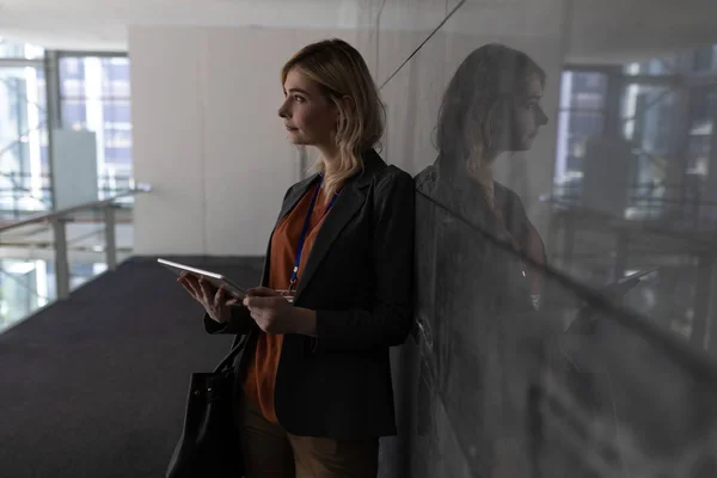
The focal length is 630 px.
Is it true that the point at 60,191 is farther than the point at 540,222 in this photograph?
Yes

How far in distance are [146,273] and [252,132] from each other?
83.5 inches

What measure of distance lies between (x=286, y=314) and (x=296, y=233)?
325mm

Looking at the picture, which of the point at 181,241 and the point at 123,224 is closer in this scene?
the point at 181,241

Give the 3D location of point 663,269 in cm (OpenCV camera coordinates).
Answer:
(20, 2, 42)

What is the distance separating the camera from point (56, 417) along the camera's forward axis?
3.57 metres

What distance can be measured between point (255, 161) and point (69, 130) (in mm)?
2711

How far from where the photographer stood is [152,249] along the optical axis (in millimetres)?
7785

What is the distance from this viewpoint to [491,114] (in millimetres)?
884

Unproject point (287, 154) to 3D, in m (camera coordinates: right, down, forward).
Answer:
(-0.86, -1.02, 7.57)

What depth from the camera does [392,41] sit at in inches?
93.1

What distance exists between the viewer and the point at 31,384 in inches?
160

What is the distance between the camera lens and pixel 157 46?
7.46 meters

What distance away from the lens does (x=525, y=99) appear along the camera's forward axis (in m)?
0.73

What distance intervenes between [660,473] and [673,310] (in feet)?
0.38

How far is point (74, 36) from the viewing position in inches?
378

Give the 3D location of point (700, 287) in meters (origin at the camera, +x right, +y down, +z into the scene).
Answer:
(0.21, 0.03, 0.38)

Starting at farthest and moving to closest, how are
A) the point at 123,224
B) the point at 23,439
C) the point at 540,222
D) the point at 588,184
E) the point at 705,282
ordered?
the point at 123,224 > the point at 23,439 > the point at 540,222 > the point at 588,184 > the point at 705,282

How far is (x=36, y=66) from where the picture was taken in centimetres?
967

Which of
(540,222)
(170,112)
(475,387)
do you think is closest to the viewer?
(540,222)

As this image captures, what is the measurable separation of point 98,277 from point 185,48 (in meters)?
2.91

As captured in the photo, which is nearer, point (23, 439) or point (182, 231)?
point (23, 439)

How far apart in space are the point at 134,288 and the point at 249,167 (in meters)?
1.96
